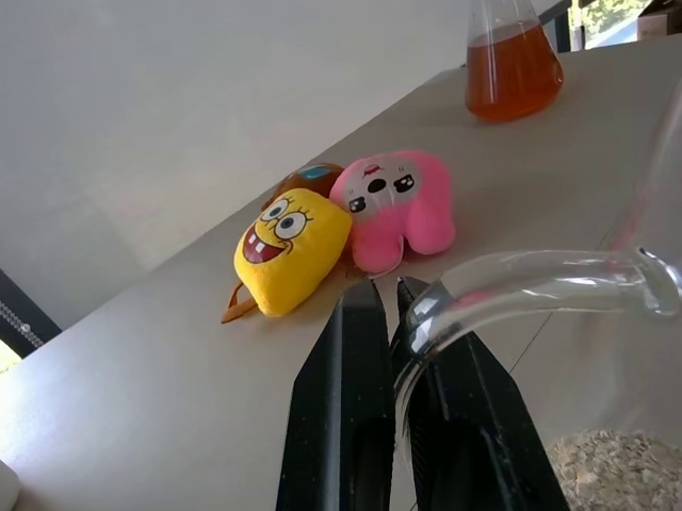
Need depth of pixel (148, 223) from the camera. Tell me briefly.

Looking through the camera, pixel (148, 223) is about 59.5 centimetres away.

Which one is closer to the lens, pixel (280, 230) or pixel (598, 241), in this image? Use a full sentence.

Pixel (280, 230) and pixel (598, 241) differ in depth, and the closer of them is pixel (598, 241).

57 centimetres: is pixel (74, 361) farther than that from the camera?

no

between pixel (229, 342) and pixel (664, 489) which is further from camera
Use a full sentence.

Between pixel (229, 342) and pixel (664, 489), the object deeper in the scene is pixel (229, 342).

How far is pixel (272, 241) from me, looking through this camera? Tell me briefly.

The camera's distance to pixel (272, 241) comes out to 28.7 centimetres.

